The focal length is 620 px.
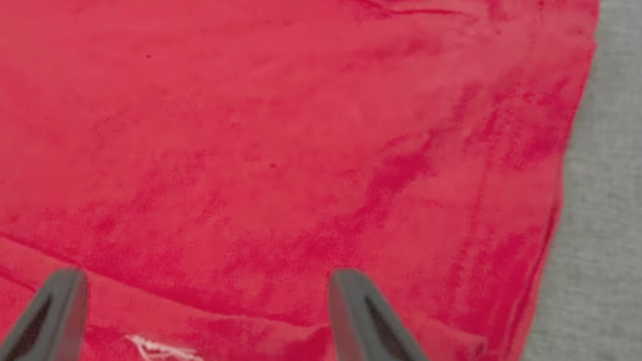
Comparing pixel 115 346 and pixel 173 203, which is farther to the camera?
pixel 173 203

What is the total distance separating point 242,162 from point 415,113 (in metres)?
0.055

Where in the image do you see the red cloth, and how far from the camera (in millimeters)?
(153, 122), 198 millimeters

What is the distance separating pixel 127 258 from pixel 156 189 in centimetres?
2.5

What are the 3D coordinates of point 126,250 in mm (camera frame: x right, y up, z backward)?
(-55, -20, -166)

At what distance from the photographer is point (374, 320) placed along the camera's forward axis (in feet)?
0.308

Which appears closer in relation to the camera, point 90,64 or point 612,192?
point 612,192

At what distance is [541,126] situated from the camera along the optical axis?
7.71 inches

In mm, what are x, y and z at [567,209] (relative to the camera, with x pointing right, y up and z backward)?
(66, -9, -183)

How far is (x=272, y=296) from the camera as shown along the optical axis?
0.518 ft

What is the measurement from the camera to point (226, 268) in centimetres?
16.3

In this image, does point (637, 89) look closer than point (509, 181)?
No

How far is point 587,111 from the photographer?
0.675 feet

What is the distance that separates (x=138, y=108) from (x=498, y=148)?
11.3 cm

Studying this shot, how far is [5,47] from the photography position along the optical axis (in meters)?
0.223

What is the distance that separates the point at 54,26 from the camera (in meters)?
0.230

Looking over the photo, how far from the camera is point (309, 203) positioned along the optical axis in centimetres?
17.7
